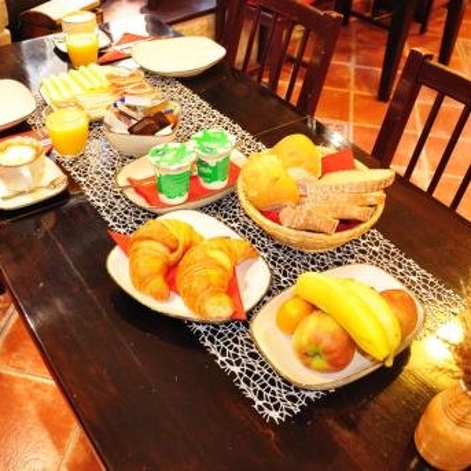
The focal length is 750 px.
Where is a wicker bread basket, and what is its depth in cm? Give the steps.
Pixel: (304, 235)
Edge pixels: (243, 209), (368, 230)
Apparent size = √((368 − 243)² + (230 − 209)²) = 127 px
Physical size ≈ 19.6 cm
Distance from the camera = focal length × physical size / apparent size = 750 × 19.6 / 127 = 115.7 cm
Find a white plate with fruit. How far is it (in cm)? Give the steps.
Pixel: (337, 326)
Edge pixels: (258, 348), (420, 304)
Apparent size = √((420 − 258)² + (348 − 304)²) = 168 px
Physical size ≈ 22.7 cm
Distance from the camera = focal length × physical size / apparent size = 750 × 22.7 / 168 = 101.3 cm
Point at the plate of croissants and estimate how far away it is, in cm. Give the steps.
Pixel: (190, 268)
Edge pixels: (110, 253), (268, 284)
Apparent size = √((268 − 110)² + (284 − 253)²) = 161 px
Physical size ≈ 24.2 cm
Distance from the camera = focal length × physical size / apparent size = 750 × 24.2 / 161 = 112.7 cm
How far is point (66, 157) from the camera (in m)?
1.451
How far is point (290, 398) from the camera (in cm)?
103.0
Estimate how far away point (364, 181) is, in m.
1.187
